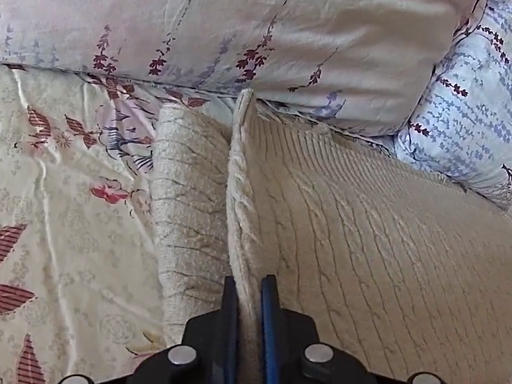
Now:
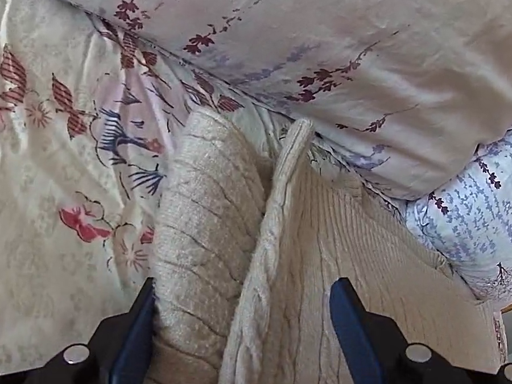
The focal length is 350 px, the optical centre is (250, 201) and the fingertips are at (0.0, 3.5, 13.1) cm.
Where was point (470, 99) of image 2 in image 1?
[385, 27]
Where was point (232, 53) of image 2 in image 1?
[181, 64]
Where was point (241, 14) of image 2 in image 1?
[173, 35]
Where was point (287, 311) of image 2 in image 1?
[278, 218]
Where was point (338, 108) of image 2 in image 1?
[278, 75]
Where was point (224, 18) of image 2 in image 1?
[164, 42]
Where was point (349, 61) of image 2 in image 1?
[262, 36]
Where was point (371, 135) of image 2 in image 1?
[317, 86]
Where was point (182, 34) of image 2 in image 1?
[143, 64]
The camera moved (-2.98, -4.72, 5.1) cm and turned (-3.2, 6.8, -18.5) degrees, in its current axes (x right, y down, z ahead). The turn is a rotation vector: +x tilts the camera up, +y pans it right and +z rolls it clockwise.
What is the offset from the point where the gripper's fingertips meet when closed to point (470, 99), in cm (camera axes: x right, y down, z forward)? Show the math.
In image 1: (385, 27)
Lens distortion: too large to triangulate
Estimated depth: about 19.8 cm
Right of the camera: about 15.1 cm
Down from the camera: about -6.9 cm
Offset = (right, down, depth) - fingertips = (15.1, -6.9, 19.8) - (0.0, 3.5, 13.1) = (15.1, -10.4, 6.7) cm
Between the fingers? no
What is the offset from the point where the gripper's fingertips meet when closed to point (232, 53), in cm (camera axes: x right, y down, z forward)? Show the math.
In image 1: (181, 64)
Lens distortion: large, but it has little effect on this depth
Corrected for the turn = (181, 64) rotated by (3.2, -6.8, 18.5) degrees = (188, 15)
Parallax in x = 188 - 232 = -44 px
Pixels from centre = 188 - 250 = -62 px
Depth = (focal length * move right - pixels from centre * move ahead) / parallax = (350 * (-2.98) - (-62) * 5.1) / (-44) = (-1043 - (-316.2)) / (-44) = -726.8 / (-44) = 16.5 cm
Right of the camera: about -0.9 cm
Down from the camera: about -7.4 cm
Offset = (right, down, depth) - fingertips = (-0.9, -7.4, 16.5) - (0.0, 3.5, 13.1) = (-0.9, -10.9, 3.4) cm
Between the fingers? no
